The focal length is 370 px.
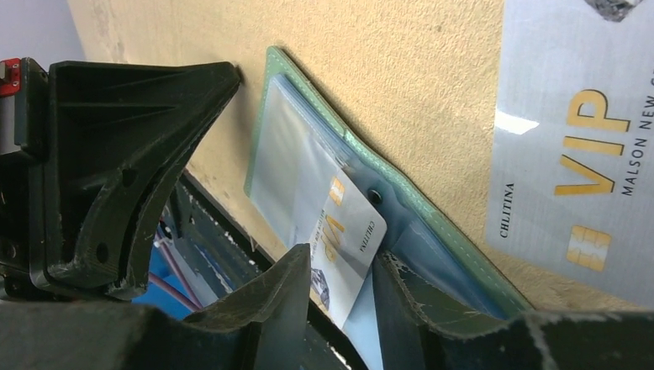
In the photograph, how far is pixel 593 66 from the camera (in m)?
0.075

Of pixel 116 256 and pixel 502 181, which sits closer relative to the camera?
pixel 502 181

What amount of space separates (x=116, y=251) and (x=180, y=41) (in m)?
0.160

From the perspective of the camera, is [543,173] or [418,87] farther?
[418,87]

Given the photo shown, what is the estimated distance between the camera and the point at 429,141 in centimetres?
11.7

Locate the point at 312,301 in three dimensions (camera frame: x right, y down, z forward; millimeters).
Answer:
(-9, 73, 228)

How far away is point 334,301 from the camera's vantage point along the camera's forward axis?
0.175 meters

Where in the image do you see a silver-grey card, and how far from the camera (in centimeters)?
(595, 144), 8.0 centimeters

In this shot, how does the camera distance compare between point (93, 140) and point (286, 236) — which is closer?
point (93, 140)

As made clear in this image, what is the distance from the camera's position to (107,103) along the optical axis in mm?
168

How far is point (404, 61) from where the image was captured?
11.4 centimetres

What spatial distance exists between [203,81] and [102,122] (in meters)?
0.050

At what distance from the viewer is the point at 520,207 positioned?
9.9cm

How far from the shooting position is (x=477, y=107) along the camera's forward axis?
3.94 inches

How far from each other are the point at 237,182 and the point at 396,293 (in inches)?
7.31

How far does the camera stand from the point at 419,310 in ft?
0.253

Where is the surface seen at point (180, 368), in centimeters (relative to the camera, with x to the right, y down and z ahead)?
(-1.6, 2.0, 3.9)

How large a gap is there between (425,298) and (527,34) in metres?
0.067
